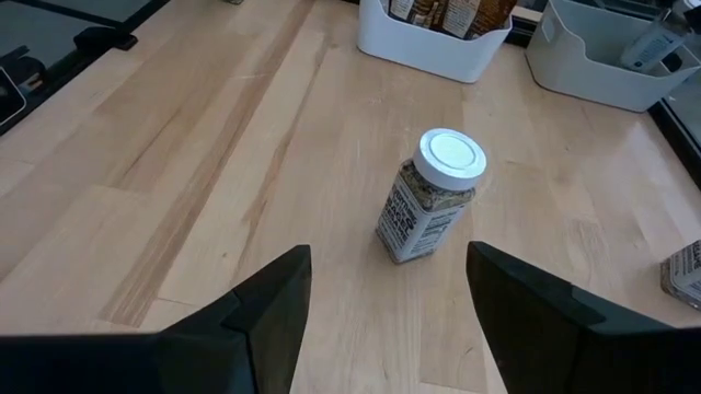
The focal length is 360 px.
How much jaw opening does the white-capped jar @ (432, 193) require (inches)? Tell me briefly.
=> To fit around the white-capped jar @ (432, 193), the fingers should spread 2.1 in.
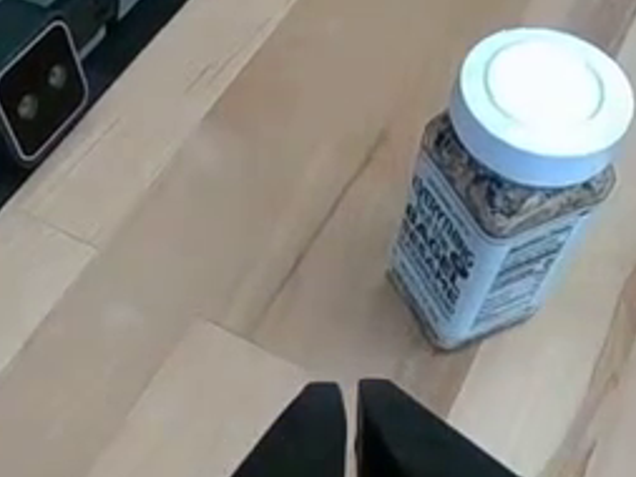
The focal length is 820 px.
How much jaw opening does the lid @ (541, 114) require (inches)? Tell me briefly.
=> To fit around the lid @ (541, 114), the fingers should spread 1.7 in.
